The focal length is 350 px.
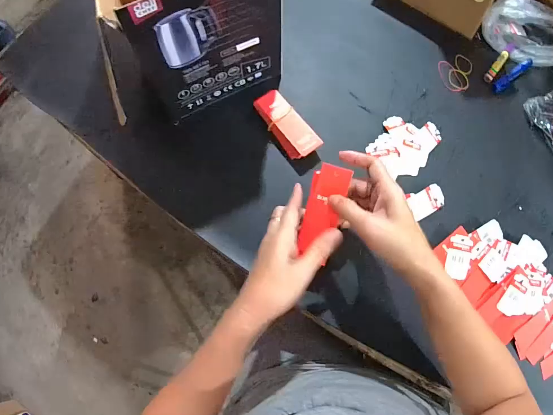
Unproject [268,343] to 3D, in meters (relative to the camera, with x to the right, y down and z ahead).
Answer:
(-0.013, 0.207, 0.496)

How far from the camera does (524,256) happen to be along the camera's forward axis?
395 millimetres

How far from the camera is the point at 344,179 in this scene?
0.362 m

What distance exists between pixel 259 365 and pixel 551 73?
2.607 feet

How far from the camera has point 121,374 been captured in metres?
1.060

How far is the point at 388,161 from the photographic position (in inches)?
17.64

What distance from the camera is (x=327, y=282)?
424 mm

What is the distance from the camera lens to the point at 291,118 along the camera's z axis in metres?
0.449

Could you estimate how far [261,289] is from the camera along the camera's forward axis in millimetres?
318

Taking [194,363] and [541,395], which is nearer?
[194,363]

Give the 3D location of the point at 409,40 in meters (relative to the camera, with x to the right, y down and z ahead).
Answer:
(0.232, -0.288, 0.519)

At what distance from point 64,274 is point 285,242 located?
4.002 ft

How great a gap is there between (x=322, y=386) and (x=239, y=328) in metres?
0.160

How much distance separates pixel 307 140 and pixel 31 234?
4.490 ft

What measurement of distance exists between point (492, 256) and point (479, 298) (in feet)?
0.195

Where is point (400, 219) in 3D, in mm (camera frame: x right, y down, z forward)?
(118, 12, 315)

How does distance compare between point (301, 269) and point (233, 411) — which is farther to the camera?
point (233, 411)

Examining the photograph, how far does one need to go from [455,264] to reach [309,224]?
0.676 ft

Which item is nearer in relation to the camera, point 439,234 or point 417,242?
point 417,242

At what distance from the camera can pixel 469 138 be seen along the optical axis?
471 mm

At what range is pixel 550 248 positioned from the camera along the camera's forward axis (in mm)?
414
